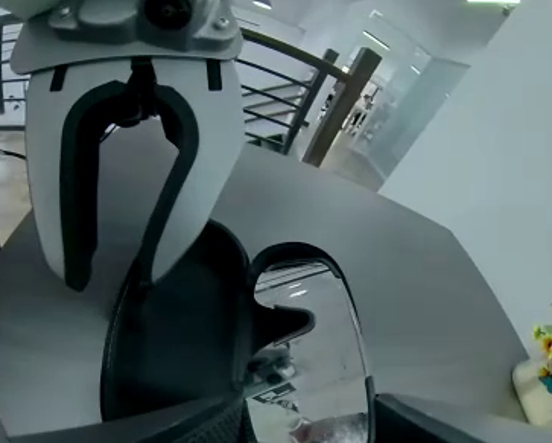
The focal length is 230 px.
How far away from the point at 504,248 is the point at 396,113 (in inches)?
159.33

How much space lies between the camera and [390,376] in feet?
0.503

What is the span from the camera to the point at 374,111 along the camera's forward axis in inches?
149.91

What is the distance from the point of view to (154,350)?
11.5 cm

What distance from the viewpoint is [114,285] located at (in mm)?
145

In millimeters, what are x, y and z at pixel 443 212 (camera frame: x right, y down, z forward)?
(508, -52, 612)

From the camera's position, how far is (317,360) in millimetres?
88

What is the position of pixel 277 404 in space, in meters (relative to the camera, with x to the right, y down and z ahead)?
(-0.001, 0.075, 0.077)

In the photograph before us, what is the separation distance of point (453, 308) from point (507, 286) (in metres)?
0.280

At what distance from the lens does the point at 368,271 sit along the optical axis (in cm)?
25.8

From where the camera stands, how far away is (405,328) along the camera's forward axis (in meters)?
0.205

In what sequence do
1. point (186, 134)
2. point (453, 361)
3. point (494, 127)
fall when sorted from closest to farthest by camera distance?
point (186, 134), point (453, 361), point (494, 127)

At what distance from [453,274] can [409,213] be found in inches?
6.93

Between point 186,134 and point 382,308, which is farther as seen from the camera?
point 382,308

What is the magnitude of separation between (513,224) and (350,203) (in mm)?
438

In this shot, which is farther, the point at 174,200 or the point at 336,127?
the point at 336,127

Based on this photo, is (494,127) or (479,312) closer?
(479,312)

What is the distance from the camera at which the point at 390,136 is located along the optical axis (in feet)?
11.886

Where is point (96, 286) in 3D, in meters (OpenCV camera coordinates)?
(-0.126, 0.038, 0.138)

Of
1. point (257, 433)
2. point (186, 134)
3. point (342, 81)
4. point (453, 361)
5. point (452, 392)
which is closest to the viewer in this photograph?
point (257, 433)

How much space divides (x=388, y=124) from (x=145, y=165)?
4362 millimetres

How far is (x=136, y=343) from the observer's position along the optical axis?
114 mm

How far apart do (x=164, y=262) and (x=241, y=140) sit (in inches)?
2.75
